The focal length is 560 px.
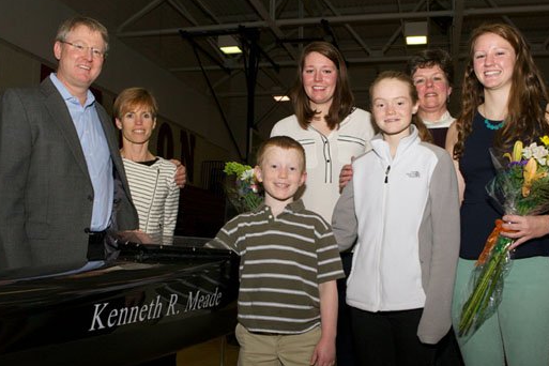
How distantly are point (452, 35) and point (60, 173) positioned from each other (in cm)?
998

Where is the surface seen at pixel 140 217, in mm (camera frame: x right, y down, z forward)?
(-577, 151, 2444)

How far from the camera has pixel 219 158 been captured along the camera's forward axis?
14897mm

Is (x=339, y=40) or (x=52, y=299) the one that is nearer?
(x=52, y=299)

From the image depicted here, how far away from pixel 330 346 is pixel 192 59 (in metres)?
12.6

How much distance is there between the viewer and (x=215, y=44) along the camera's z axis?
530 inches

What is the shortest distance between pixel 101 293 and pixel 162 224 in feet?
4.41

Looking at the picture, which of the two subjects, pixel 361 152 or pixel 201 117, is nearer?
pixel 361 152

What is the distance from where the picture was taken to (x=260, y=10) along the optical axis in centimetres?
958

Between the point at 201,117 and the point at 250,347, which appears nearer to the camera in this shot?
the point at 250,347

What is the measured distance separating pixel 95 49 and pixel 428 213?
1.18m

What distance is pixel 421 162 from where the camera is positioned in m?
1.67

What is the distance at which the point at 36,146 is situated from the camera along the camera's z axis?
5.60 feet

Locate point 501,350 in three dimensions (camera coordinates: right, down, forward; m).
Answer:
(0.64, 0.47, 1.55)

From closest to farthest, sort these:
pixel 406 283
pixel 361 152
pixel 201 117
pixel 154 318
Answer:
pixel 154 318 < pixel 406 283 < pixel 361 152 < pixel 201 117

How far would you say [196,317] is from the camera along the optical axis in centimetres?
147

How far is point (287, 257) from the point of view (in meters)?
1.62

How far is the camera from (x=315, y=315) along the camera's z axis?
5.38 feet

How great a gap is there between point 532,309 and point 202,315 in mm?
879

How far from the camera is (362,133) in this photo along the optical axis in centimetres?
211

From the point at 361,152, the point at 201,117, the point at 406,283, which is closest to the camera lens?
the point at 406,283

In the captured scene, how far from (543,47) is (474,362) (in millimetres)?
11009

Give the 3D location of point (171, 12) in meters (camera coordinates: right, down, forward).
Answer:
(-2.20, -3.67, 12.26)
